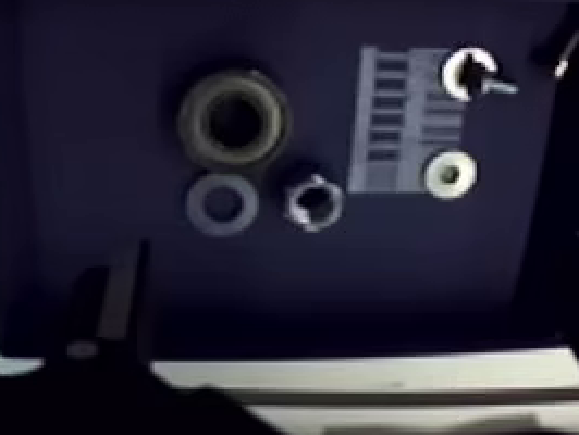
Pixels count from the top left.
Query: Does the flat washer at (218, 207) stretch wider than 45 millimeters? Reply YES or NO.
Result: NO
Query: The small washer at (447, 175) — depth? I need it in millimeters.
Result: 271 millimeters
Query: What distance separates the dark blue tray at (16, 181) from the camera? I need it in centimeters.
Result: 25.9 centimeters
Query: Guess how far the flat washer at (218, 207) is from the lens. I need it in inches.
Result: 10.7 inches
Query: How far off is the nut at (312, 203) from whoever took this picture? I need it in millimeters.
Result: 267 millimeters
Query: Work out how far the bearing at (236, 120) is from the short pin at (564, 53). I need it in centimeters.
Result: 10.7 centimeters
